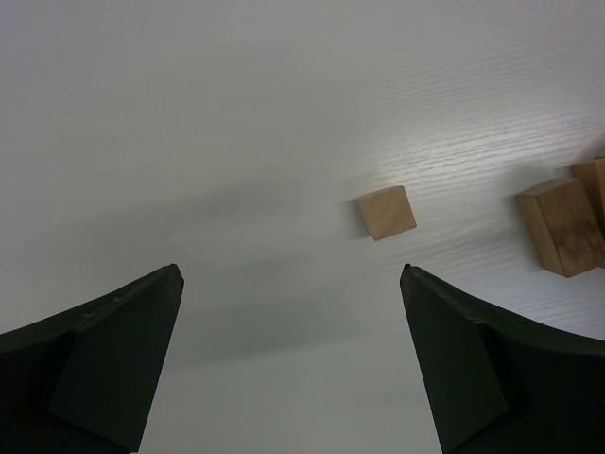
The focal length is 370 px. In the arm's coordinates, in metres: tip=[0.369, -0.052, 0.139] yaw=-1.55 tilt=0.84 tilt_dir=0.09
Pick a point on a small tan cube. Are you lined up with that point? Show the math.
Small tan cube: at (385, 208)
Where the gripper would land, going straight down: (311, 246)
Gap right in the picture ≈ 0.051 m
Gap up in the picture ≈ 0.027 m
Picture right, in the arm's axes = (cos(yaw), sin(yaw)) = (cos(-1.55), sin(-1.55)) = (0.021, -1.000)
Picture up, in the arm's axes = (-sin(yaw), cos(yaw)) = (1.000, 0.021)
Move = gap right × picture right + gap up × picture up = 0.051 × (0.021, -1.000) + 0.027 × (1.000, 0.021) = (0.028, -0.050) m
Target = tip + move = (0.369, -0.052) + (0.028, -0.050) = (0.397, -0.102) m
Length of the move = √(0.028² + (-0.050)²) = 0.057 m
Lined up (within 0.02 m)? 0.057 ≥ 0.02, so no
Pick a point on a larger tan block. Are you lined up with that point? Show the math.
Larger tan block: at (558, 212)
Where the gripper would land, going straight down: (311, 246)
Gap right in the picture ≈ 0.163 m
Gap up in the picture ≈ 0.024 m
Picture right, in the arm's axes = (cos(yaw), sin(yaw)) = (cos(-1.55), sin(-1.55)) = (0.021, -1.000)
Picture up, in the arm's axes = (-sin(yaw), cos(yaw)) = (1.000, 0.021)
Move = gap right × picture right + gap up × picture up = 0.163 × (0.021, -1.000) + 0.024 × (1.000, 0.021) = (0.027, -0.162) m
Target = tip + move = (0.369, -0.052) + (0.027, -0.162) = (0.396, -0.214) m
Length of the move = √(0.027² + (-0.162)²) = 0.164 m
Lined up (within 0.02 m)? 0.164 ≥ 0.02, so no
